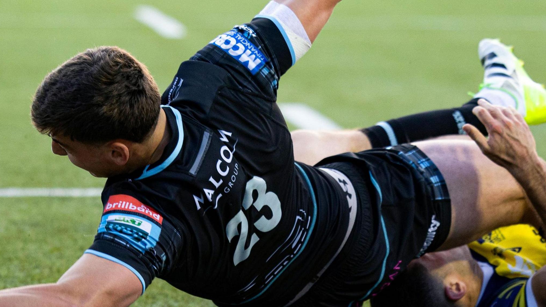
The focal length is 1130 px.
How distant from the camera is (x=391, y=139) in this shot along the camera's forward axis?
4172mm

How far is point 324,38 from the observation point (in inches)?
456

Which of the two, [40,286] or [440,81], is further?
[440,81]

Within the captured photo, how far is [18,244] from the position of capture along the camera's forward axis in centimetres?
479

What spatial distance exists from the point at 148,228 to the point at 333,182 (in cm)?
78

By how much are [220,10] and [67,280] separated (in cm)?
1137

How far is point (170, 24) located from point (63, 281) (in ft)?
32.5

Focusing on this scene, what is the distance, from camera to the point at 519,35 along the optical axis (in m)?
11.8

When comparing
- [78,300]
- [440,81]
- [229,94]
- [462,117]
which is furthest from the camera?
[440,81]

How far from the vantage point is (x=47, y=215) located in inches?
207

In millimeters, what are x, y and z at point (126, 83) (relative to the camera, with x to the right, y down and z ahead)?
(-364, -174, 2805)

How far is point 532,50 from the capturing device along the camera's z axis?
1065 centimetres

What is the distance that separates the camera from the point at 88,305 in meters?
2.61

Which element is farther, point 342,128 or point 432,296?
point 342,128

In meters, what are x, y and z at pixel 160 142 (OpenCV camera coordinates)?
(-0.29, -0.03, 2.88)

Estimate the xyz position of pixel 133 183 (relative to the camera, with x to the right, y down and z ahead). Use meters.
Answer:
(-0.35, 0.07, 2.86)

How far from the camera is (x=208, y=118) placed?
9.94 feet

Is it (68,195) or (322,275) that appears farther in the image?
(68,195)

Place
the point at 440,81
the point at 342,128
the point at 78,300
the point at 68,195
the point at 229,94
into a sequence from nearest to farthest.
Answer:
the point at 78,300
the point at 229,94
the point at 68,195
the point at 342,128
the point at 440,81

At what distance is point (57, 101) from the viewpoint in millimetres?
2780

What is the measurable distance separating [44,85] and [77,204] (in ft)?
8.90

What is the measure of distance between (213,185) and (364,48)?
815 centimetres

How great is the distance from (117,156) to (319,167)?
0.90 metres
